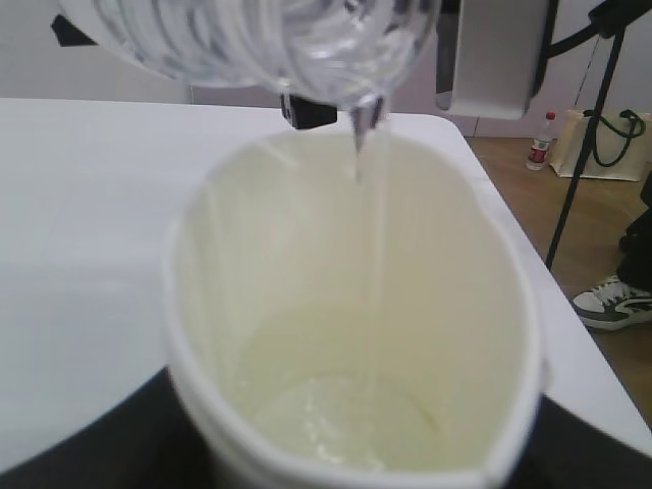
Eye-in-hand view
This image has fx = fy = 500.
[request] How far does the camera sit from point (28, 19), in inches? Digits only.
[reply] 30.3
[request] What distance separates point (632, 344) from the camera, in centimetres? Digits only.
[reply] 113.1
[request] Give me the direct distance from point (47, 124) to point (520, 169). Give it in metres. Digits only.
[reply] 1.699
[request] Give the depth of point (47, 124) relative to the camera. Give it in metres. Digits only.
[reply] 0.441
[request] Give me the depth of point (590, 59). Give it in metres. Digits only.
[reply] 1.833
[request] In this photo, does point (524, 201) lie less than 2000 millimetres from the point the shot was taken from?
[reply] yes
